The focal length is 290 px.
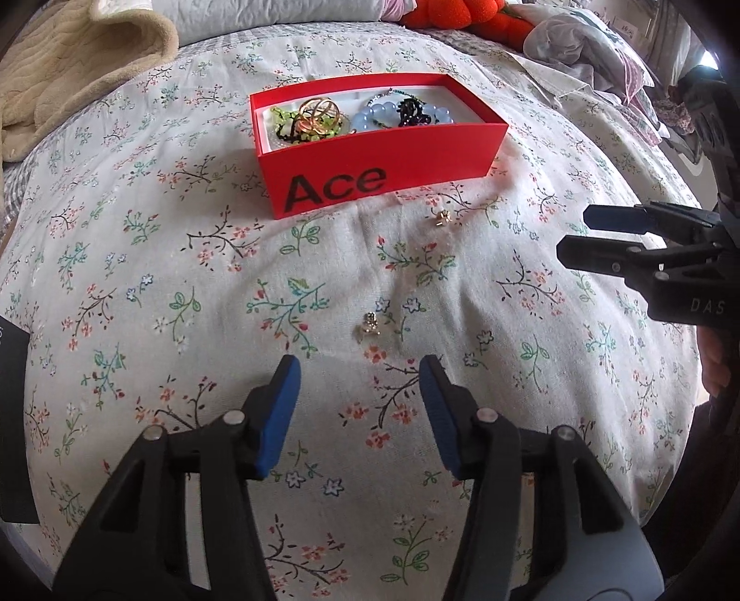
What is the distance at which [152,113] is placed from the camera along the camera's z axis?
269 millimetres

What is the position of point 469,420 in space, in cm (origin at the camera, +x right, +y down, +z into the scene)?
(3.4, 3.9, 7.5)

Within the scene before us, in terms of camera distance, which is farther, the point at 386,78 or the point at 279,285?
the point at 386,78

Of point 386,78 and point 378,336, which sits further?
point 386,78

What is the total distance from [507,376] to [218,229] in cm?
19.8

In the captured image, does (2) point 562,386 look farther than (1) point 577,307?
No

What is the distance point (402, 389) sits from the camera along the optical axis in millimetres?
134

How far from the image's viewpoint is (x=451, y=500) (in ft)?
0.34

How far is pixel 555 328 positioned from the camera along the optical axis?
0.475ft

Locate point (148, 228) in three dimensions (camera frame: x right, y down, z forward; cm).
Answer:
(-15.8, -4.7, 16.8)

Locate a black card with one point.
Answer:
(14, 416)

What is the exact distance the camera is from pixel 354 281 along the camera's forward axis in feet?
0.53

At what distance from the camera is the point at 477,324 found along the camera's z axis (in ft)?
0.49

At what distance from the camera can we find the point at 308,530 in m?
0.09

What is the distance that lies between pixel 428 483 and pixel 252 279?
0.476ft

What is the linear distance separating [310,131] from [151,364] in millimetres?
174

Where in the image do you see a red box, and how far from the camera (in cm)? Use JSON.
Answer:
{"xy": [383, 153], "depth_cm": 16.1}

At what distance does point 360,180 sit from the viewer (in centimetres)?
17.9

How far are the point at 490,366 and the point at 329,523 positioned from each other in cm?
11.4
